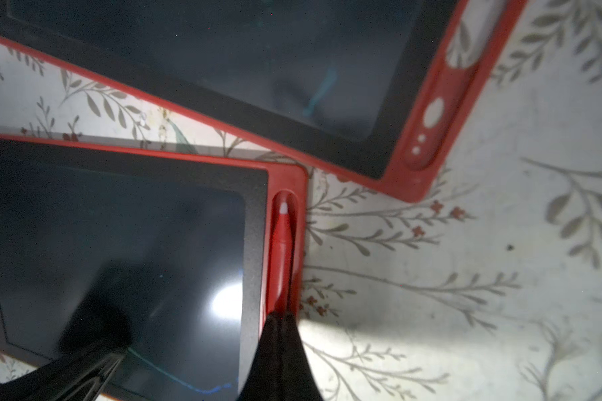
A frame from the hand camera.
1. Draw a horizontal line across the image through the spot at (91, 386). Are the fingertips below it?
No.
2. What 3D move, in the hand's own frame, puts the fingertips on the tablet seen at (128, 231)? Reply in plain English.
In the end effector's own frame, reaching the tablet seen at (128, 231) takes a move of 7.6 centimeters left, 2.4 centimeters up and 2.9 centimeters forward.
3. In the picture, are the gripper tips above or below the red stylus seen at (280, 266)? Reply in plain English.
The gripper tips appear below the red stylus seen at (280, 266) in the picture.
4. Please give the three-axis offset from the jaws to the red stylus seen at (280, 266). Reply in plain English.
Relative to the gripper's fingertips, the red stylus seen at (280, 266) is positioned 0.2 centimeters left, 2.4 centimeters up and 0.7 centimeters forward.
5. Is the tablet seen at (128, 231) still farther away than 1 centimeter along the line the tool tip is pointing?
Yes
